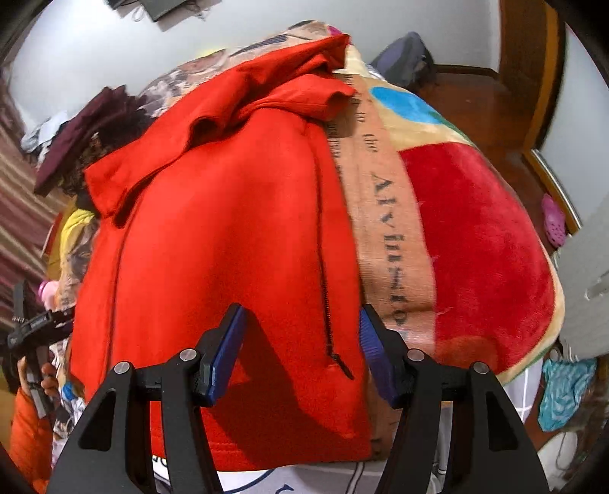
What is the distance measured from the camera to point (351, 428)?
0.267 ft

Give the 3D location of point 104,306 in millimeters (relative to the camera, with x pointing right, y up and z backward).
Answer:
(-157, -44, -140)

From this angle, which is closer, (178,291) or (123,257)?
(178,291)

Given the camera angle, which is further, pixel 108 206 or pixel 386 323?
pixel 108 206

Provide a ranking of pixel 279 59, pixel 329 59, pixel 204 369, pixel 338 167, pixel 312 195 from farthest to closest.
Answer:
pixel 329 59 → pixel 279 59 → pixel 338 167 → pixel 312 195 → pixel 204 369

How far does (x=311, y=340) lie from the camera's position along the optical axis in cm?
9.4

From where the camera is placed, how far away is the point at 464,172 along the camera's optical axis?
122mm

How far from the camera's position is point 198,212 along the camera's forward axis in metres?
0.123

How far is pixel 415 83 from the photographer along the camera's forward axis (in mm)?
944

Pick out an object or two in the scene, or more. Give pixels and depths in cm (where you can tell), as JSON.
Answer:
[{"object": "pocket zipper", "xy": [326, 302], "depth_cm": 10.0}, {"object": "wooden door", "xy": [533, 57]}, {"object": "printed blanket", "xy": [476, 243], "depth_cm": 9.6}, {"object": "pink shoe", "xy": [554, 220]}, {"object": "teal cloth", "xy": [563, 391]}]

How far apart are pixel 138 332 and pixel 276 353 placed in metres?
0.089

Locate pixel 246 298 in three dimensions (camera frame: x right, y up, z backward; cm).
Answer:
(-2.3, -2.1, -10.4)

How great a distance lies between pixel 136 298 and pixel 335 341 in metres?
0.121

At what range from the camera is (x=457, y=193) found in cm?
11.4

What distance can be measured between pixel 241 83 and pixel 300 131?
0.086m

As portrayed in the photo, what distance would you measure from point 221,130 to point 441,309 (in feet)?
0.631

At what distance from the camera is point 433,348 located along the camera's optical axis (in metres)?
0.086

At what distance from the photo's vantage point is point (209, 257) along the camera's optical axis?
0.111 metres
